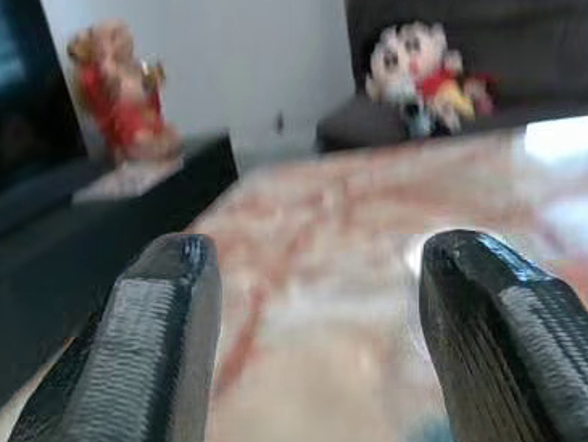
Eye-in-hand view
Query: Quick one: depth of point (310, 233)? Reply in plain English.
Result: I'd say 23.8 in.
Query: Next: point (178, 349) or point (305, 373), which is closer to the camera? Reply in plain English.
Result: Point (178, 349) is in front.
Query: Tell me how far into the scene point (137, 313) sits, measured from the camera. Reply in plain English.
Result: It's about 2.7 in away.
